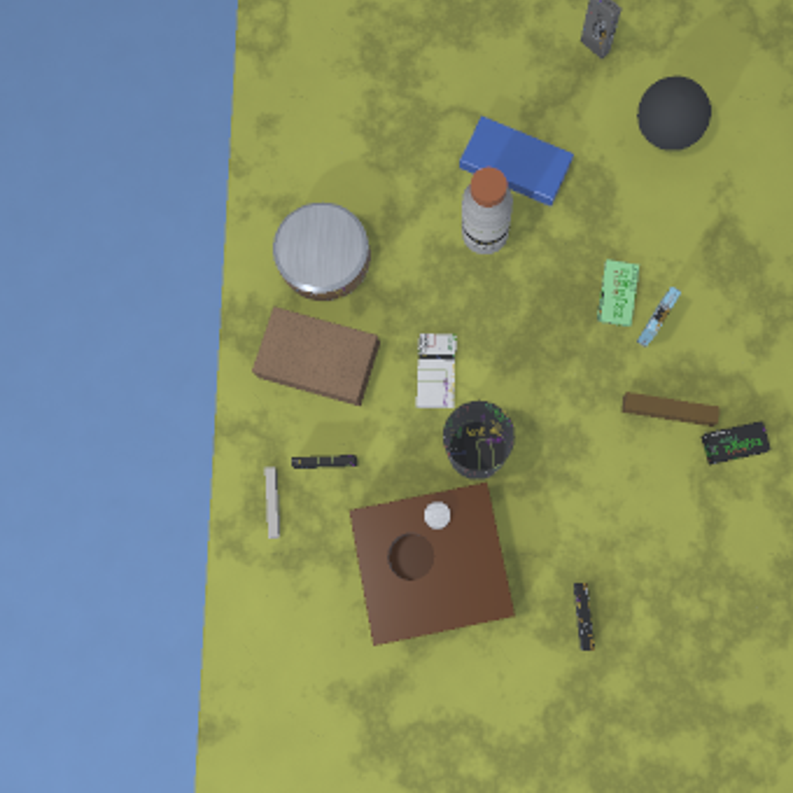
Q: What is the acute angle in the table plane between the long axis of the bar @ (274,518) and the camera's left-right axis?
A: 85°.
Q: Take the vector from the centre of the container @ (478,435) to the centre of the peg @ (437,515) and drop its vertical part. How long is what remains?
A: 7 cm.
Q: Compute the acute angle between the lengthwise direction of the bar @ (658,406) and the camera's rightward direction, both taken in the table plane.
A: 10°.
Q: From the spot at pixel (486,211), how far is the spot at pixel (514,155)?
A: 12 cm.
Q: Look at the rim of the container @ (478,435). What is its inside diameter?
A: 6 cm.
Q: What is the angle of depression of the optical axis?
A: 79°.
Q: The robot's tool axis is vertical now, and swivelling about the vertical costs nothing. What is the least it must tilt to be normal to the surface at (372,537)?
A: 0°.
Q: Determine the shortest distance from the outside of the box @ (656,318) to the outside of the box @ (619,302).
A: 1 cm.
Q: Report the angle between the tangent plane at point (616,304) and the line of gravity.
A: 90°.
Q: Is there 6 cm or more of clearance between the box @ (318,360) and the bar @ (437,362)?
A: No.
